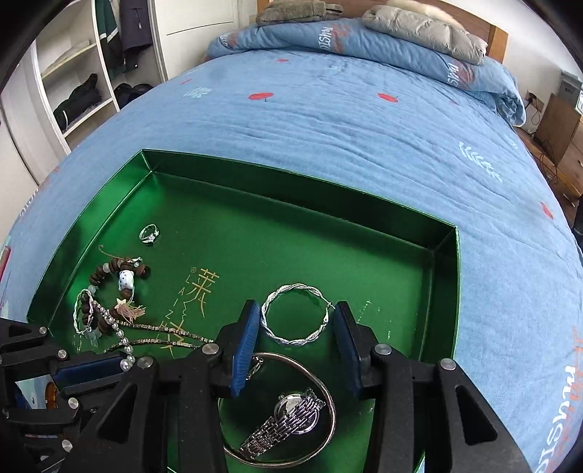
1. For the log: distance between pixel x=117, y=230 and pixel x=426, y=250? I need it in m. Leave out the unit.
0.268
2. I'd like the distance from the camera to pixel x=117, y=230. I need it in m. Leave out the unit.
0.163
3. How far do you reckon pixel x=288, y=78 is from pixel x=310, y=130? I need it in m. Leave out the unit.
0.288
